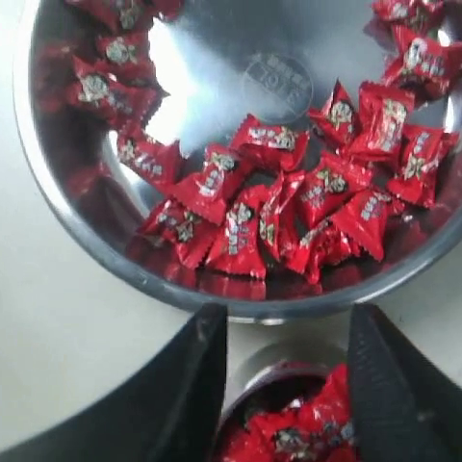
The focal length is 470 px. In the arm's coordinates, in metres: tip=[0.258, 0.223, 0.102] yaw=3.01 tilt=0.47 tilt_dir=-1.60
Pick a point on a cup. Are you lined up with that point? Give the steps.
Cup: at (267, 386)
Where the gripper would land: (297, 308)
Offset right in the picture ≈ -0.009 m
Offset up in the picture ≈ -0.022 m
Picture right, in the arm's axes = (cos(yaw), sin(yaw)) = (cos(3.01), sin(3.01)) = (-0.991, 0.131)
Picture up, in the arm's axes = (-sin(yaw), cos(yaw)) = (-0.131, -0.991)
Move = offset right × picture right + offset up × picture up = -0.009 × (-0.991, 0.131) + (-0.022) × (-0.131, -0.991) = (0.012, 0.021) m
New position = tip + move = (0.258, 0.223) + (0.012, 0.021) = (0.270, 0.244) m
Length of the move = √(0.012² + 0.021²) = 0.024 m
Lined up (within 0.02 m)? 0.024 ≥ 0.02, so no
